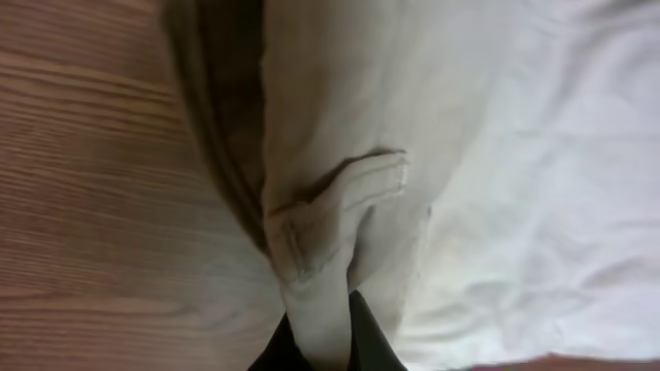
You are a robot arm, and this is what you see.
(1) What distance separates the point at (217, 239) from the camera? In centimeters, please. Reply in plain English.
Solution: The estimated depth of the point at (217, 239) from the camera is 24.9 centimeters.
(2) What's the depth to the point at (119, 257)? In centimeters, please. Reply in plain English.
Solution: Measured from the camera, the point at (119, 257) is 24.6 centimeters away.
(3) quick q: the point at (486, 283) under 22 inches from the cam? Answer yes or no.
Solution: Yes.
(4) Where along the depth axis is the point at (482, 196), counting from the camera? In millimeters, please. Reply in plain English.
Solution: The camera is separated from the point at (482, 196) by 252 millimeters.
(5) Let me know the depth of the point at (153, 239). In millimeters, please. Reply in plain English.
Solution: The distance between the lens and the point at (153, 239) is 244 millimeters.
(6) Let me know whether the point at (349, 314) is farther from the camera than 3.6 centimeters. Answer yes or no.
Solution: Yes.
